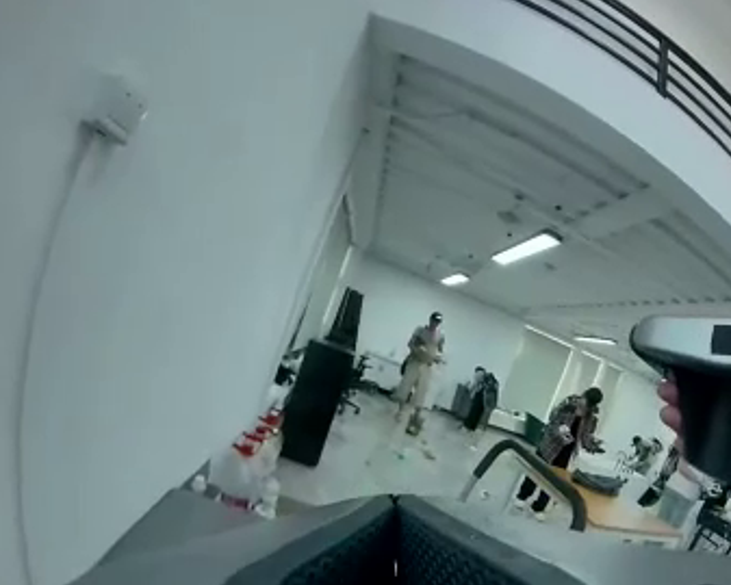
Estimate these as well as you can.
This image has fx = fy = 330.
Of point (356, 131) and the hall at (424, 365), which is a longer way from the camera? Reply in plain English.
The hall at (424, 365), I'd say.
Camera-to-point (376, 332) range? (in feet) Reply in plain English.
20.6 ft or so.
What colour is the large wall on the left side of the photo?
The large wall on the left is white.
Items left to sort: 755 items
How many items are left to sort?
755 items
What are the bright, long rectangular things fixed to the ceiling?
They are ceiling lights.
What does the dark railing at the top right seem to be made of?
The railing seems to be made of metal.
